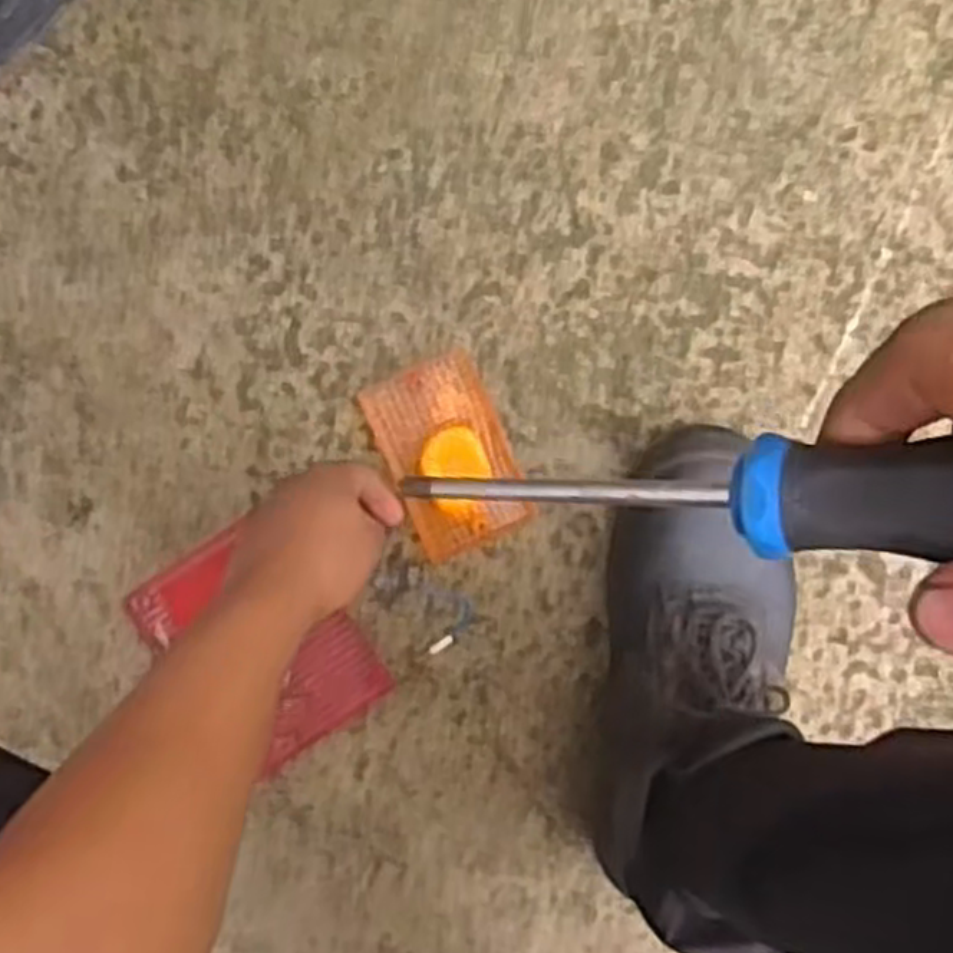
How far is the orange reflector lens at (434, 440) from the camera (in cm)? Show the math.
Opposite edges: (408, 368), (486, 549)
True size ≈ 12.9 cm
Size in pixels = √((486 - 408)² + (549 - 368)²) = 197 px
Focal length ≈ 1050 px
Distance from the camera = focal length · true size / size in pixels = 1050 · 12.9 / 197 = 68.8 cm
